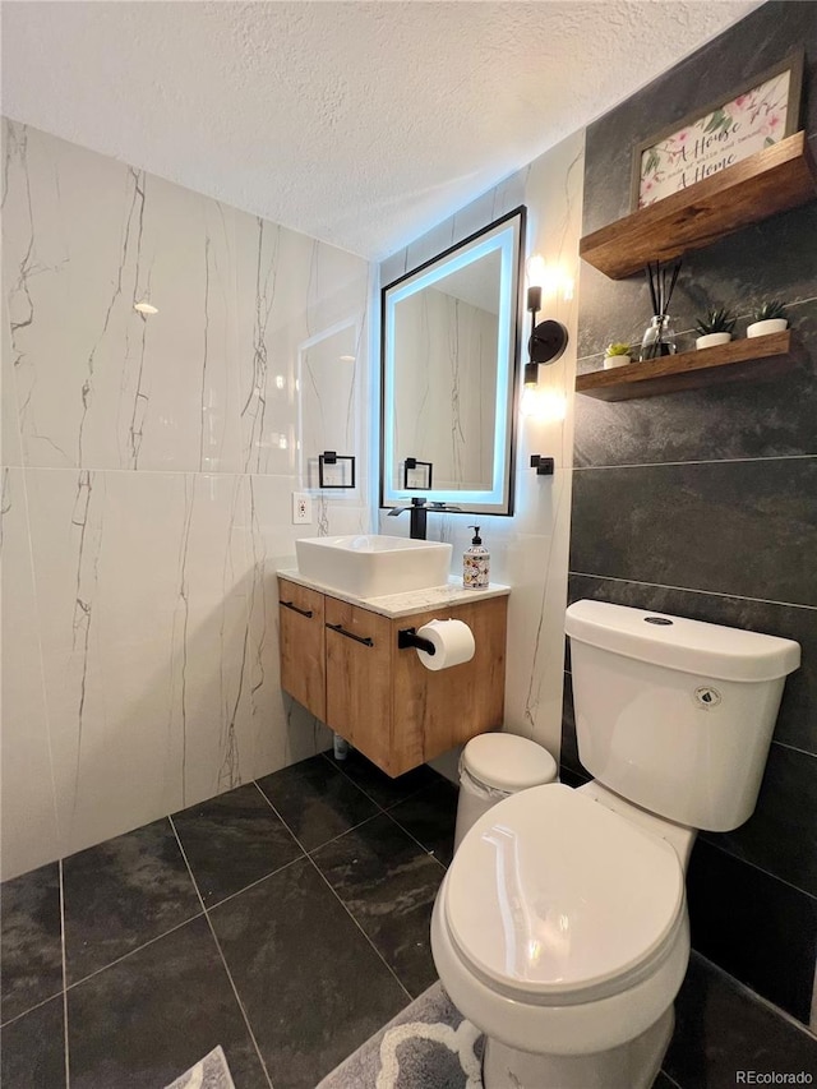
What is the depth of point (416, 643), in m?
1.257
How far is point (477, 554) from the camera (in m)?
1.492
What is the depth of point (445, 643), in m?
1.232
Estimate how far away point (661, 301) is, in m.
1.102
